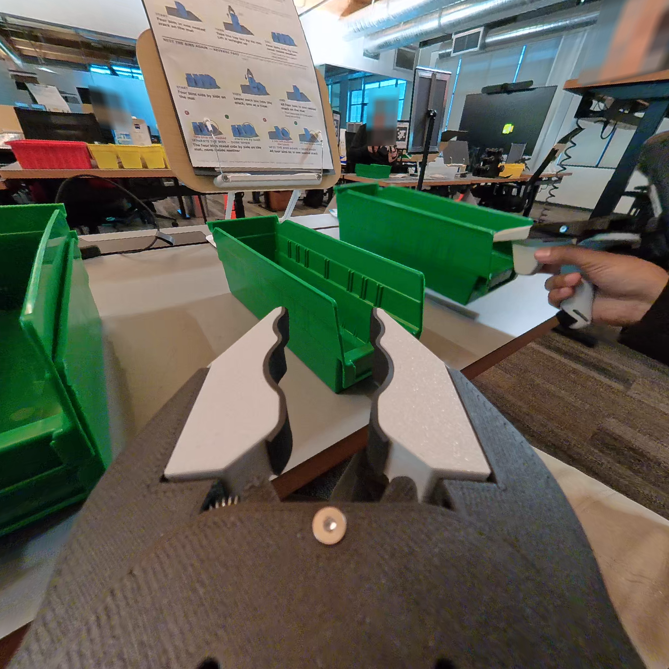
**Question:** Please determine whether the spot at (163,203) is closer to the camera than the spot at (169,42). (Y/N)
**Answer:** N

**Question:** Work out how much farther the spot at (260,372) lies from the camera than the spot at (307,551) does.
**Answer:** roughly 4 centimeters

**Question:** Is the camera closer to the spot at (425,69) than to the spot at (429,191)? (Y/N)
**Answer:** Y

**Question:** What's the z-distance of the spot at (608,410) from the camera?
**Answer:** roughly 124 centimeters

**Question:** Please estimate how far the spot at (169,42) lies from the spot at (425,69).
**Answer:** roughly 128 centimeters

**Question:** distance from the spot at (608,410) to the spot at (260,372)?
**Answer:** roughly 172 centimeters

